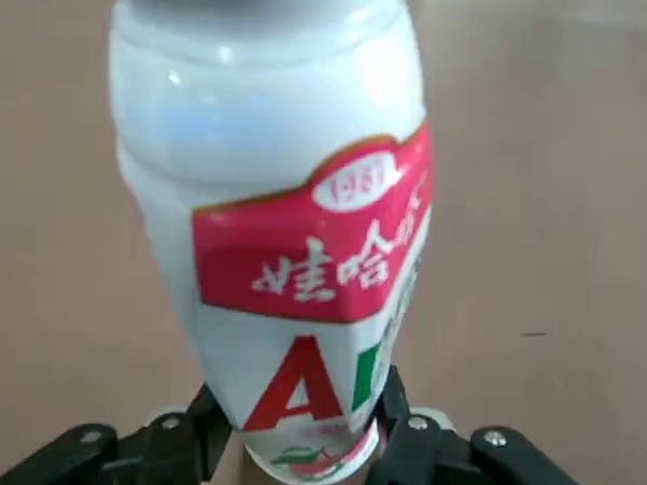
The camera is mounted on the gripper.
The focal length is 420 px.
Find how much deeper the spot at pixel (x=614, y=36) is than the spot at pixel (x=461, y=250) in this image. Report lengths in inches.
Looks like 5.8 in.
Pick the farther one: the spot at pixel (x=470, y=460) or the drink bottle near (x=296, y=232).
It would be the spot at pixel (x=470, y=460).
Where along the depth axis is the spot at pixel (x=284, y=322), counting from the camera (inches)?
2.8 in.
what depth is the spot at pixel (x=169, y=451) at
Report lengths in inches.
Roughly 3.6 in.
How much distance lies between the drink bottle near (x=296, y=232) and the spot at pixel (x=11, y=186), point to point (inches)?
Straight line: 12.1 in.
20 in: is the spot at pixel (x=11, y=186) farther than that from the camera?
no
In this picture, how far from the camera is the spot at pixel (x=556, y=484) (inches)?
The spot at pixel (x=556, y=484) sits about 3.2 in away.
